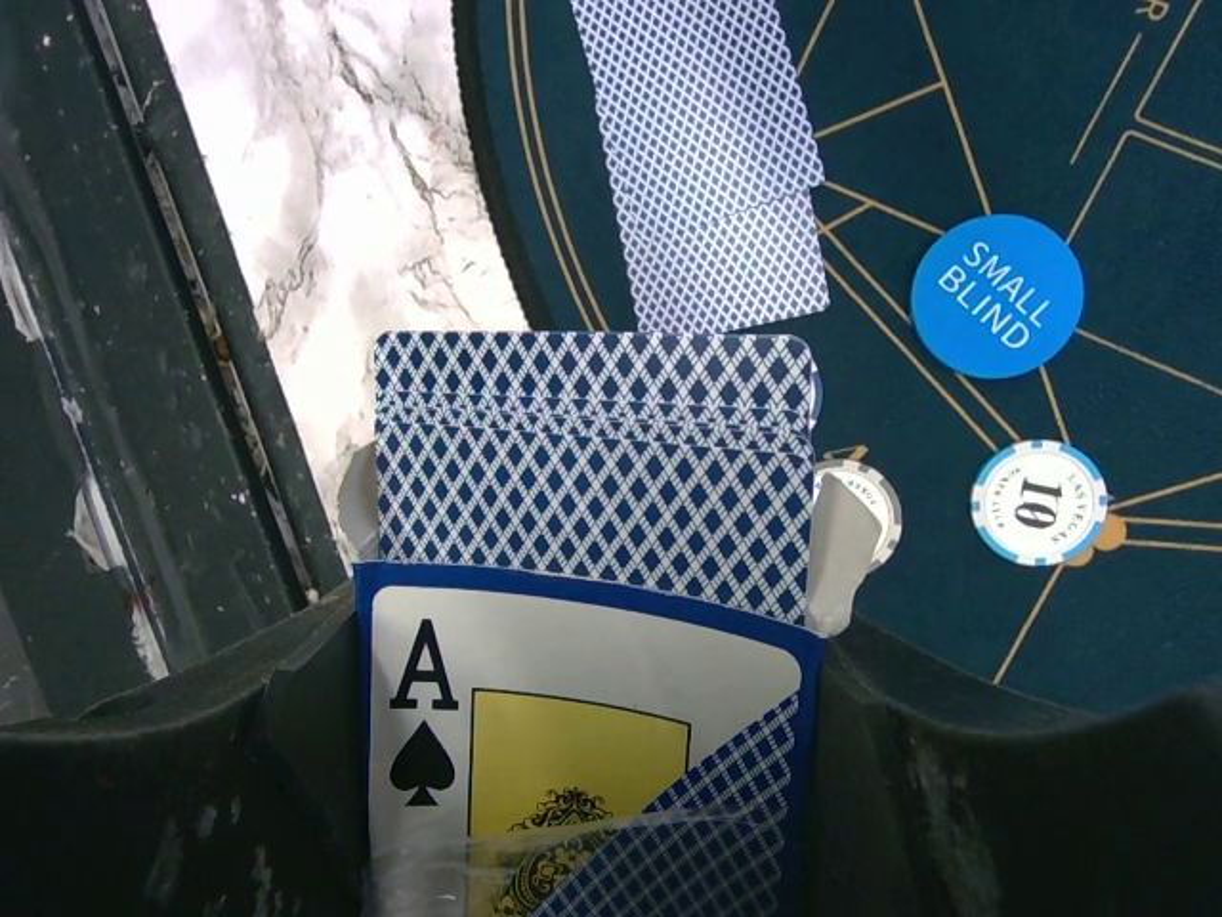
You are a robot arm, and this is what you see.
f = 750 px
> 7 centimetres wide hole, the blue disc located at (999, 295) pass or not
a) Yes
b) No
a
